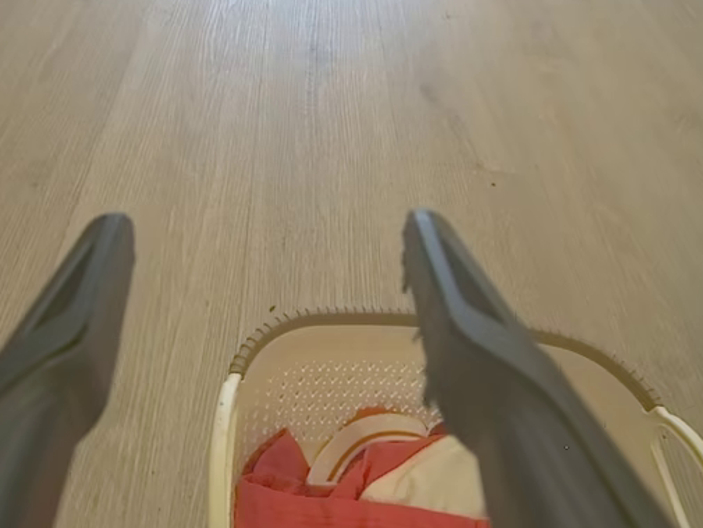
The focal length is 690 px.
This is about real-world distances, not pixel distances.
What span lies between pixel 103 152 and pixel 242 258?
224 mm

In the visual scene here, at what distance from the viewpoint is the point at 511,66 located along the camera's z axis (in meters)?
1.070

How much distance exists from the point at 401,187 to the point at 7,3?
65.5 centimetres

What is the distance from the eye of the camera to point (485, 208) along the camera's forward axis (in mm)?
839

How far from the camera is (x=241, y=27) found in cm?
100.6

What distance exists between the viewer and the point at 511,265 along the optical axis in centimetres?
78.4

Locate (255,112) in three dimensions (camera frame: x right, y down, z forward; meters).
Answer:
(-0.129, -0.200, 0.874)

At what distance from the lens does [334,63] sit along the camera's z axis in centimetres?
98.4

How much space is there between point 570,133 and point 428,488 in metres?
0.625

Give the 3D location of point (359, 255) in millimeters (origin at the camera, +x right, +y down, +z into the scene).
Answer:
(6, -11, 751)

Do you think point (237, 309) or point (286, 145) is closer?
point (237, 309)

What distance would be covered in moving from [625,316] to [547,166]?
0.240m

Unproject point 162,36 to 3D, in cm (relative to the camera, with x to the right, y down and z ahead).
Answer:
(-28.1, -33.3, 94.5)

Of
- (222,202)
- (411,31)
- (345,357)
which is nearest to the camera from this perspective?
(345,357)

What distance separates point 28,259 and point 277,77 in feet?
1.433

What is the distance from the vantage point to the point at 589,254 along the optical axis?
82.3 cm

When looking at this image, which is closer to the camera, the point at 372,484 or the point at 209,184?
the point at 372,484

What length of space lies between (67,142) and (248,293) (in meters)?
0.302

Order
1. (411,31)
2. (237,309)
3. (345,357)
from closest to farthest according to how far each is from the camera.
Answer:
1. (345,357)
2. (237,309)
3. (411,31)

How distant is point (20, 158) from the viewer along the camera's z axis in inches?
29.15

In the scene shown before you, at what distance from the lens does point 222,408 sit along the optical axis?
16.60 inches

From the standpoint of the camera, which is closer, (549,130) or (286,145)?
(286,145)

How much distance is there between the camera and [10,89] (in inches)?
31.93
